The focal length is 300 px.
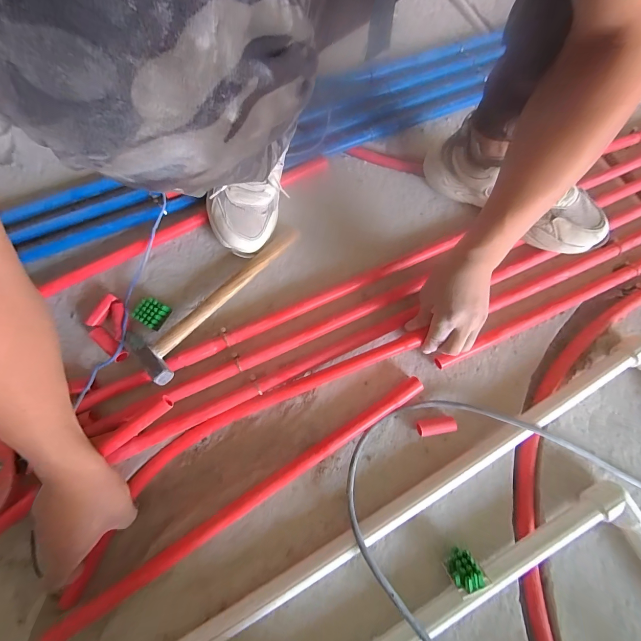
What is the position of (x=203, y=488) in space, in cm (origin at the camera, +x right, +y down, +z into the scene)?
(-16.6, 23.8, 41.9)

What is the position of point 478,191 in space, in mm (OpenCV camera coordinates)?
(256, -209, 479)

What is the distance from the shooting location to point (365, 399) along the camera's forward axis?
1.436ft

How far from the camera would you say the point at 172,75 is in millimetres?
106

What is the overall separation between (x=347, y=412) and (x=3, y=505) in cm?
43.2

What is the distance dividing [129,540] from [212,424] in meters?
0.19

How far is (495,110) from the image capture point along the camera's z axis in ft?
1.24

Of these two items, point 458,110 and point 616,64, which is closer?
point 616,64

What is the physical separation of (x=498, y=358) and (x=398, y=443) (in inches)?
8.00

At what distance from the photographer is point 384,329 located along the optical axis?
1.474 feet

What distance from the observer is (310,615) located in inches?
14.49

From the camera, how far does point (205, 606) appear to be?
1.181ft

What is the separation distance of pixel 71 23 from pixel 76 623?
0.53 m

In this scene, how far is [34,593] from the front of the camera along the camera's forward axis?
363mm

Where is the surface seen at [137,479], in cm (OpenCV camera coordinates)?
(-24.6, 21.4, 39.8)

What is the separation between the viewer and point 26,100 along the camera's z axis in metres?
0.10

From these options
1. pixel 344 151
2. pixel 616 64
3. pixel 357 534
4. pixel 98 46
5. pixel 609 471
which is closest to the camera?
pixel 98 46

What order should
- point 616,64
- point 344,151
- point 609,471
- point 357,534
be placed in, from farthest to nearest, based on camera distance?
1. point 344,151
2. point 609,471
3. point 357,534
4. point 616,64

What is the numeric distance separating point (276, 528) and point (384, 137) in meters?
0.68

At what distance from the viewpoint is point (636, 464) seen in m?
0.42

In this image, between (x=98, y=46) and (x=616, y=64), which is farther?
(x=616, y=64)

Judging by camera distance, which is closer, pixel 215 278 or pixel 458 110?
pixel 215 278

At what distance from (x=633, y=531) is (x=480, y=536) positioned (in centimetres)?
18.0
